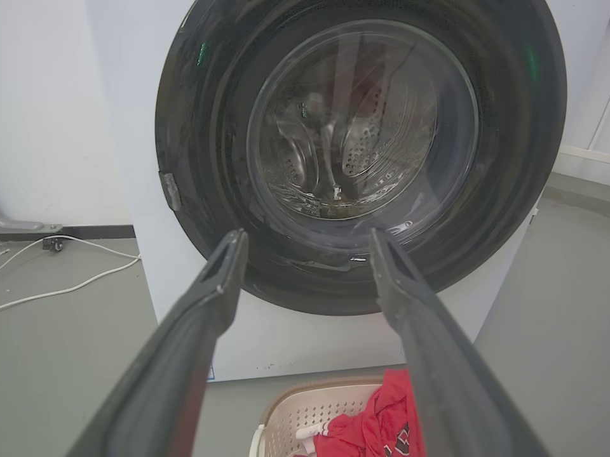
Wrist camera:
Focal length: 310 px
I want to know how far pixel (x=381, y=162) is from the camera. (Unit: millimeters) Reply in plain English.
Answer:
About 478 mm from the camera.
What's the depth to pixel (x=103, y=28)? (Unit: millimeters) Reply in plain English.
Answer:
Roughly 316 mm from the viewpoint.
distance from pixel (x=297, y=412) to pixel (x=590, y=119)? (Unit: millimeters) Reply in plain English.
Answer:
The distance is about 1655 mm.
What distance separates pixel (x=590, y=119) from the camera? (Unit: millimeters) Reply in plain English.
Answer:
1257 mm.
Okay, pixel (x=297, y=412) versus pixel (x=538, y=90): which one's closer to the camera? Reply in plain English.
Answer:
The nearer one is pixel (x=538, y=90).
